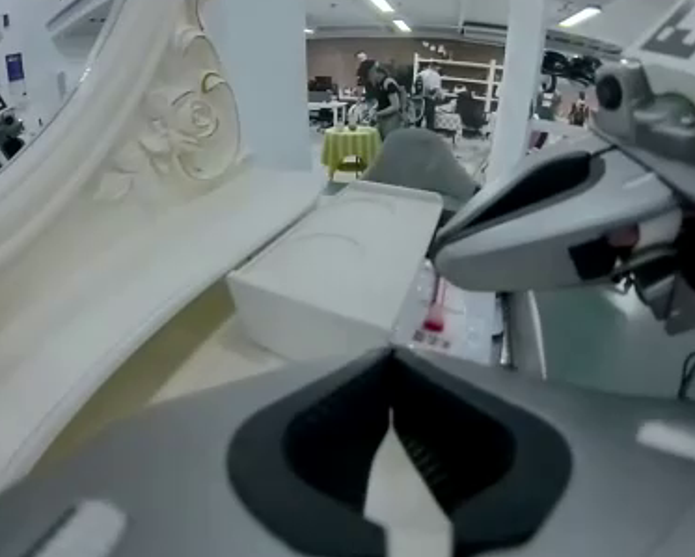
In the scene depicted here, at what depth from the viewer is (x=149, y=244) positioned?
0.257m

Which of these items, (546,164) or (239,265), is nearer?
(546,164)

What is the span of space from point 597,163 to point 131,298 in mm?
308

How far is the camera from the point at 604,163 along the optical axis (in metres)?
0.085

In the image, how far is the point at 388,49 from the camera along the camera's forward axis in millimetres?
3660

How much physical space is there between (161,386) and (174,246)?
13.0cm

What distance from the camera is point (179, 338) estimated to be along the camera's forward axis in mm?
285

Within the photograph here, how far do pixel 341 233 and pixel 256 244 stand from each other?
9.0 centimetres

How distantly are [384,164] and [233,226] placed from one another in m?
0.925

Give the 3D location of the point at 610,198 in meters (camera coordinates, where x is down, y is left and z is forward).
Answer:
(-0.025, -0.097, 0.075)

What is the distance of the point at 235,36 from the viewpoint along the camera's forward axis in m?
0.298

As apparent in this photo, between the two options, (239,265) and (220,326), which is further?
(220,326)

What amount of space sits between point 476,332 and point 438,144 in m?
1.018

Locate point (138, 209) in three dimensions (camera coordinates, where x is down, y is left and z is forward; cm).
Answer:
(-6.1, 22.0, 25.9)

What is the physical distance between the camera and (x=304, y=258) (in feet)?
0.865

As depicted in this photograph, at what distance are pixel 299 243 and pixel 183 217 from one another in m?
0.145

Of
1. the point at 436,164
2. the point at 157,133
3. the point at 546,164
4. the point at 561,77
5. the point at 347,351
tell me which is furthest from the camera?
the point at 561,77

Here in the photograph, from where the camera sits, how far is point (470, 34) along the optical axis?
3.228 metres

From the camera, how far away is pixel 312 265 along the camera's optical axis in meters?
0.256

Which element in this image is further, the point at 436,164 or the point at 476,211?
the point at 436,164

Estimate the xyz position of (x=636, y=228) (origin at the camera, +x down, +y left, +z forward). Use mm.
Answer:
(-12, -103, 70)

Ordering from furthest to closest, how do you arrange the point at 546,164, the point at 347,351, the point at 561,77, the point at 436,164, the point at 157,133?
1. the point at 561,77
2. the point at 436,164
3. the point at 157,133
4. the point at 347,351
5. the point at 546,164

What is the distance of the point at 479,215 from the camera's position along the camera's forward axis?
0.128 meters
